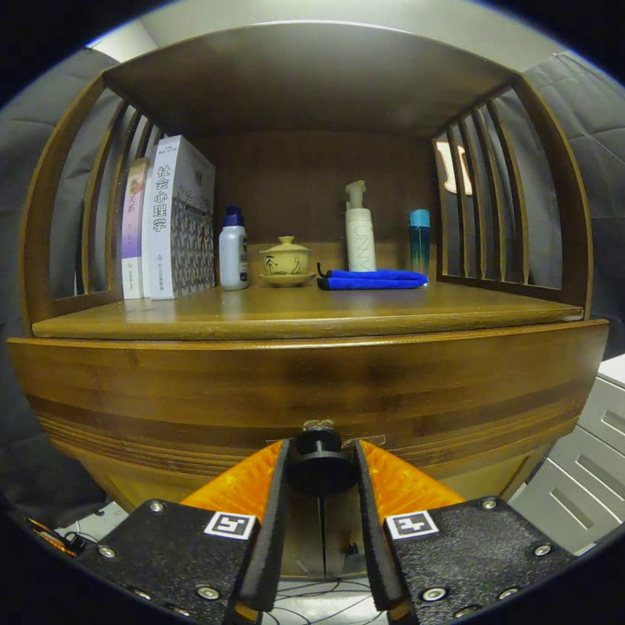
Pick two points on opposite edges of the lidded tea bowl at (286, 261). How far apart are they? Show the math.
Actual size ≈ 7.0 cm
Edges: (261, 261), (310, 261)
Size in the image = 310 - 261 = 49 px
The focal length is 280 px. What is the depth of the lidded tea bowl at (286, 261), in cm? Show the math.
Depth = focal length · actual size / size in the image = 280 · 7.0 / 49 = 40.0 cm
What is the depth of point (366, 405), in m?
0.171
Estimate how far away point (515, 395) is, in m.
0.182
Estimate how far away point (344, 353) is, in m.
0.165
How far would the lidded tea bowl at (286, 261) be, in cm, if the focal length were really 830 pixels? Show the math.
Depth = focal length · actual size / size in the image = 830 · 7.0 / 49 = 118.6 cm
